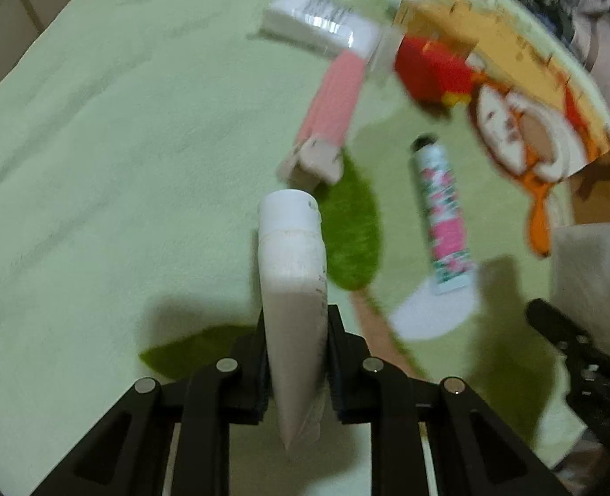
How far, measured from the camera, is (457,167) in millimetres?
195

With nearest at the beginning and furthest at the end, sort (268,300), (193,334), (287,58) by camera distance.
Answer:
(268,300), (193,334), (287,58)

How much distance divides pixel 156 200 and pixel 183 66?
0.12 meters

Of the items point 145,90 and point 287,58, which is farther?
point 287,58

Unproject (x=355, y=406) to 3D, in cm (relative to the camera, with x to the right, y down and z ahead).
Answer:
(1.5, 4.5, 6.7)

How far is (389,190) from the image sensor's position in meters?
0.18

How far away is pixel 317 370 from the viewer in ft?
0.28

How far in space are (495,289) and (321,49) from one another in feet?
0.81

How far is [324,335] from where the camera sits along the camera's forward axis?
9.4cm

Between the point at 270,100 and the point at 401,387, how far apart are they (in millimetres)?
192

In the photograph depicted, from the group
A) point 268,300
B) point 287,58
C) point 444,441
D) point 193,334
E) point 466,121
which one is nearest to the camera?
point 444,441

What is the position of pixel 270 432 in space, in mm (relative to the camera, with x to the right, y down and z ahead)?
(-21, 112, 136)

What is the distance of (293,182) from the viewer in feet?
0.54

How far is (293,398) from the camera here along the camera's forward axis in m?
0.08

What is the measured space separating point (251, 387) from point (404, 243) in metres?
0.14

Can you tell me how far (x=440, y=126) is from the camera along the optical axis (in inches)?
7.86

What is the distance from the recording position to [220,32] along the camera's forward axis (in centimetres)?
18.2

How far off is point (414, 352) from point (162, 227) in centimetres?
18.2

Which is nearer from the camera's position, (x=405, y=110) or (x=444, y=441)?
(x=444, y=441)

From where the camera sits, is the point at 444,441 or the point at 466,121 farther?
the point at 466,121

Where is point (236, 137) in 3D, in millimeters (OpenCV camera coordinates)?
(-46, -74, 167)

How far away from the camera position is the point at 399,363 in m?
0.16

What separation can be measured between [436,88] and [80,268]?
0.29m
